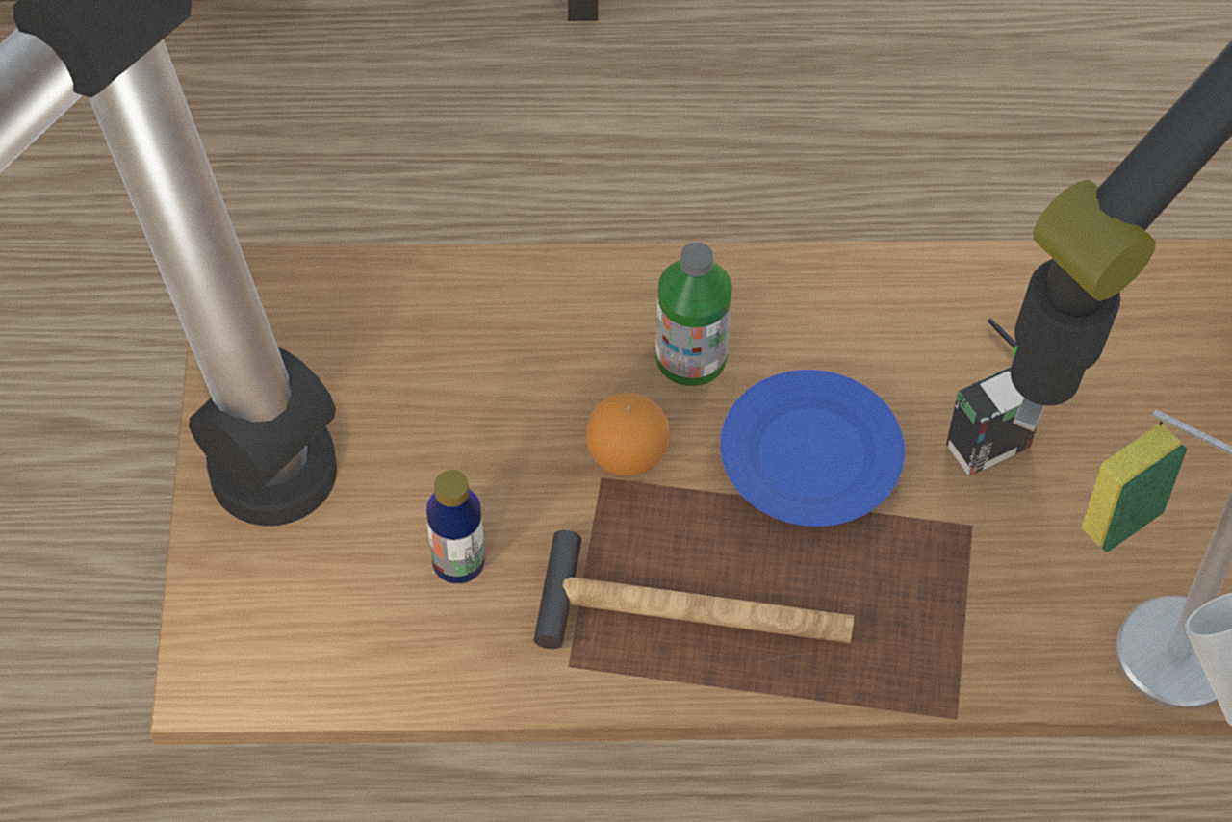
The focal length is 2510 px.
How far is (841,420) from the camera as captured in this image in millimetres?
2402

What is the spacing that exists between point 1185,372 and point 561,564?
25.42 inches

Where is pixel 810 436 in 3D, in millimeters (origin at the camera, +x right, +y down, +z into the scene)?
(186, 24, 2391)

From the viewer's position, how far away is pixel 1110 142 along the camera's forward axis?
3682mm

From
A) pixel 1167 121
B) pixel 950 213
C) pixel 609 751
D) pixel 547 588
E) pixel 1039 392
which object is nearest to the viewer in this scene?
pixel 1167 121

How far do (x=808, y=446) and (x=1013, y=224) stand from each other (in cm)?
130.8

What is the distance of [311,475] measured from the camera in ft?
7.637

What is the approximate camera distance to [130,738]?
3152 mm

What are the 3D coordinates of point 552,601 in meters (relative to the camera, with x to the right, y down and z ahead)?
(-0.057, 0.172, 2.268)

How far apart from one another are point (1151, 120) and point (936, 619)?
1622 mm

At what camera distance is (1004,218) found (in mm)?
3604

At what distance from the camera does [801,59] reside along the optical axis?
3.764 meters

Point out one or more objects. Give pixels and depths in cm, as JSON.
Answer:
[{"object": "plate", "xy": [812, 448], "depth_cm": 238.4}, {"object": "sponge", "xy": [1133, 487], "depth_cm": 197.9}]

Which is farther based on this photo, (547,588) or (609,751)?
(609,751)

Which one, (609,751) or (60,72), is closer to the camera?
(60,72)

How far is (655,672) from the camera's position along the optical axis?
7.412 feet

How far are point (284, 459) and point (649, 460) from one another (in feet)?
1.102

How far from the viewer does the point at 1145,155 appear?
6.189ft
